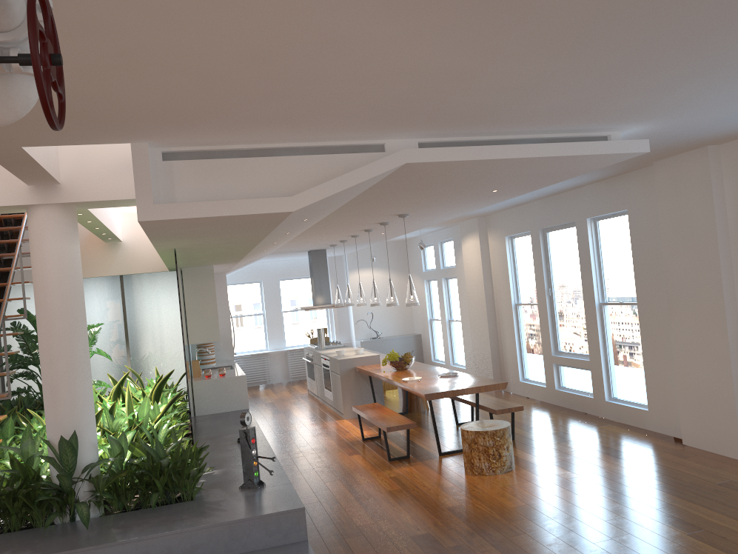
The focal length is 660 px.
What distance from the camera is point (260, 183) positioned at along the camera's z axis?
3.99 metres

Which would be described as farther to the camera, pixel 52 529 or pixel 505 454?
pixel 505 454

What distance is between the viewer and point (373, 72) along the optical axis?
287cm

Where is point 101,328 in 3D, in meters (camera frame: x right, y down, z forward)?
(-3.28, 0.63, 8.05)

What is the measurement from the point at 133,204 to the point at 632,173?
488 cm

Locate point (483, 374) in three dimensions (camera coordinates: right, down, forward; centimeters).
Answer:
(183, 155, 1046)

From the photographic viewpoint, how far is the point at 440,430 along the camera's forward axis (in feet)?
25.7

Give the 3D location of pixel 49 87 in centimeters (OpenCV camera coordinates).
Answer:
(-59, -35, 121)

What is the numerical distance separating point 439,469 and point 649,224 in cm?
321

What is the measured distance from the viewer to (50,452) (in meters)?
4.59

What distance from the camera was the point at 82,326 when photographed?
4709 millimetres

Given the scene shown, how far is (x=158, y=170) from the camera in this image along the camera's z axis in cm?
384

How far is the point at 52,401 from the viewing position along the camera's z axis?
15.0 ft

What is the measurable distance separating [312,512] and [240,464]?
2.50 ft

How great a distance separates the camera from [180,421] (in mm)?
6819

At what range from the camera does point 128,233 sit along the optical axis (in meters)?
8.77

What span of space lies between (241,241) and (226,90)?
8.69 ft

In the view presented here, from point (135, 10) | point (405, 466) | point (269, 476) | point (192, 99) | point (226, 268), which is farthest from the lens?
point (226, 268)

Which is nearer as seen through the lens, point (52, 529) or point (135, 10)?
point (135, 10)

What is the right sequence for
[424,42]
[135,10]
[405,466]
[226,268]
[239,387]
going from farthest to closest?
[226,268] → [239,387] → [405,466] → [424,42] → [135,10]

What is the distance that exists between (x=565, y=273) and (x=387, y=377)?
2.64 meters

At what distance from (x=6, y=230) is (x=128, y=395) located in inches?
117

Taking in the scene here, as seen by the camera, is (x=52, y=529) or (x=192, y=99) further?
(x=52, y=529)
